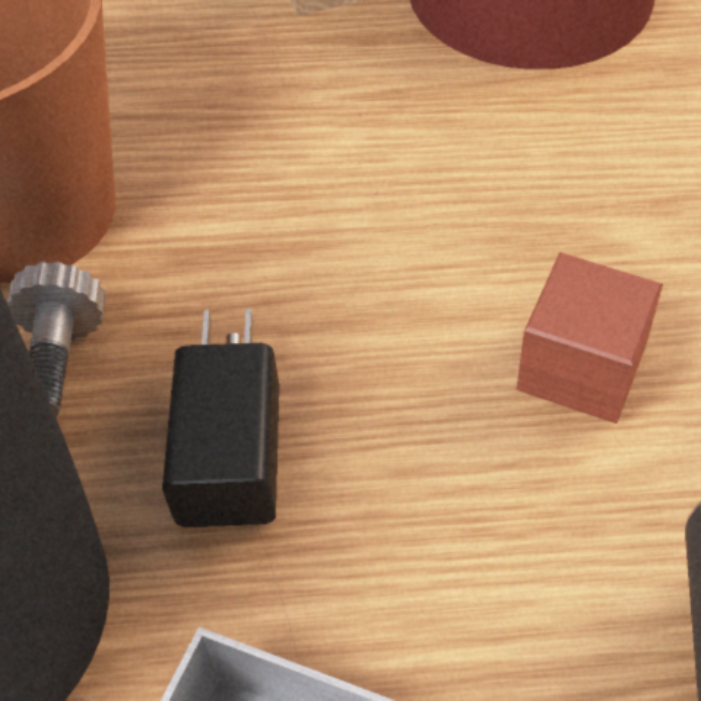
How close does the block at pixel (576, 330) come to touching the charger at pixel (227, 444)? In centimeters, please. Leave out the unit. 7
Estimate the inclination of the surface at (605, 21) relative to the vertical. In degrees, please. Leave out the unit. 0
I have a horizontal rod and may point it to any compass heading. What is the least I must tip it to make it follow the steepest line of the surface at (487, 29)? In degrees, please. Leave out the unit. 90
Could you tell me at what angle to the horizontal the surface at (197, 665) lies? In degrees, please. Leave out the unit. 90
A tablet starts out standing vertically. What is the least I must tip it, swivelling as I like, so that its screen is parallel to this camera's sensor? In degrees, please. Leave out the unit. 54
